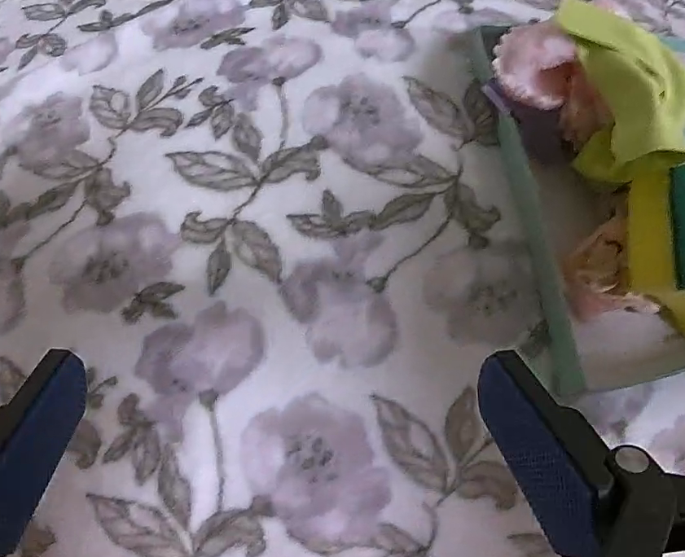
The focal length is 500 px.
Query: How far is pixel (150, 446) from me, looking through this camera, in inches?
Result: The estimated depth of pixel (150, 446) from the camera is 8.6 inches.
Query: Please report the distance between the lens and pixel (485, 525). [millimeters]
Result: Measured from the camera, pixel (485, 525) is 208 millimeters away.
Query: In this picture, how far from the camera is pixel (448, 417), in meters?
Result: Relative to the camera, pixel (448, 417) sits at a depth of 0.228 meters.
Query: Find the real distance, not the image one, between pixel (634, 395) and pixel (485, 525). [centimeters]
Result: The vector from pixel (634, 395) to pixel (485, 525) has a length of 10.4 centimeters.
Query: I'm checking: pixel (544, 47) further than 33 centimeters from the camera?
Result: no
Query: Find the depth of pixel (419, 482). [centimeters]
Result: The estimated depth of pixel (419, 482) from the camera is 21.6 centimeters.
